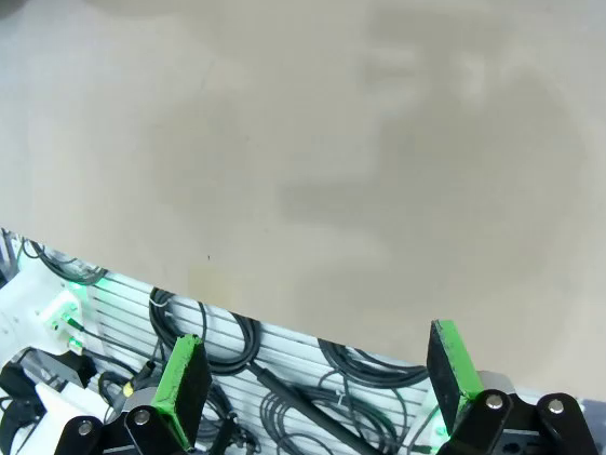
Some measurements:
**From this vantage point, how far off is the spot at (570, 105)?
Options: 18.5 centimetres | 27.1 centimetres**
18.5 centimetres

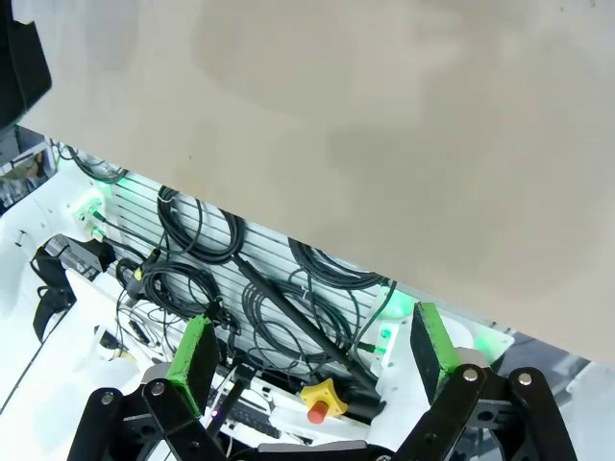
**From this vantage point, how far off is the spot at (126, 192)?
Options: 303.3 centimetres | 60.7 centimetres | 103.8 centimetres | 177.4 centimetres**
60.7 centimetres

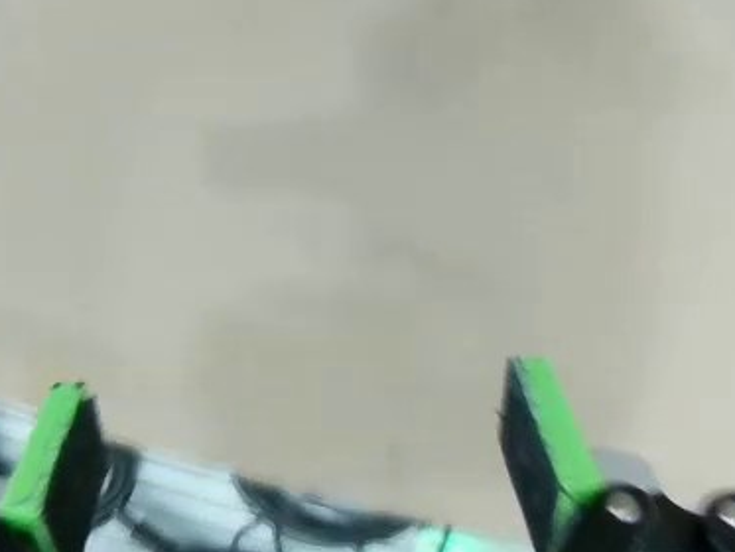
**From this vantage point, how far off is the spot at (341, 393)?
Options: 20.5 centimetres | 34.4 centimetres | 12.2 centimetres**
34.4 centimetres

